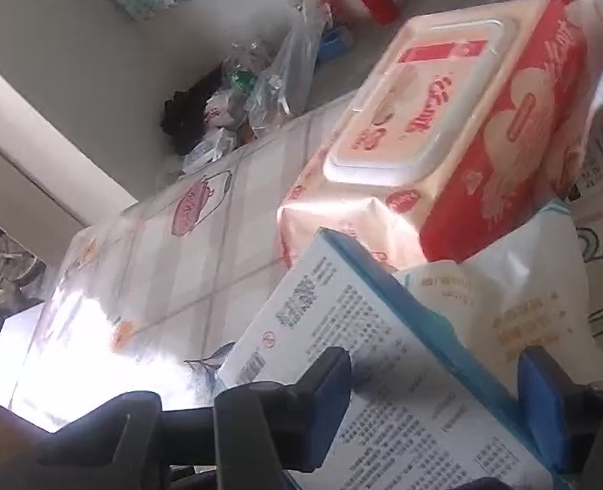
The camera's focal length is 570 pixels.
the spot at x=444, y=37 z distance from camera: 0.28 m
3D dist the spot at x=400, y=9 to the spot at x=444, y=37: 1.64 m
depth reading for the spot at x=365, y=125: 0.28 m
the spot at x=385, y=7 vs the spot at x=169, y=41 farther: The spot at x=169, y=41
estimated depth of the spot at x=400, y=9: 1.76 m
